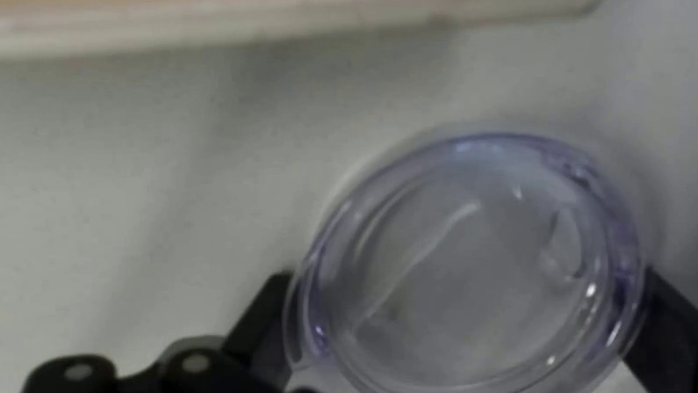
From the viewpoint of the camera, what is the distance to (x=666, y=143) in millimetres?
150

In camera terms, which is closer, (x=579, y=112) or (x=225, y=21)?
(x=225, y=21)

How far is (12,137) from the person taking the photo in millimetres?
134

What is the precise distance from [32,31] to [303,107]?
0.242ft

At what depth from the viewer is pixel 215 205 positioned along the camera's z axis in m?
0.144

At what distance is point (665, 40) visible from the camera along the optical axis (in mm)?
141

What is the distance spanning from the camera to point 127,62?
0.131 metres

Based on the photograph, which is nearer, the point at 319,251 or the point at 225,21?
the point at 225,21

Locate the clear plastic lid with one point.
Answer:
[468, 277]

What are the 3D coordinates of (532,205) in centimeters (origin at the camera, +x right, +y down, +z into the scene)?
(4.3, 0.2, 15.2)

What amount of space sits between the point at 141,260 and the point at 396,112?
2.66 inches

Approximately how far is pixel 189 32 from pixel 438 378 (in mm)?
126

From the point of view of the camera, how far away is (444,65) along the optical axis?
0.138 metres

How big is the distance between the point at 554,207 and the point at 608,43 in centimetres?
3.8

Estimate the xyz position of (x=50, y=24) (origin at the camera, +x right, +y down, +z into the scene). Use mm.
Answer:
(-32, -18, 69)

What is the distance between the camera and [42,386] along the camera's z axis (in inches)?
4.02

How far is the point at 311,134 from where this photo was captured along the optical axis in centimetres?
14.0
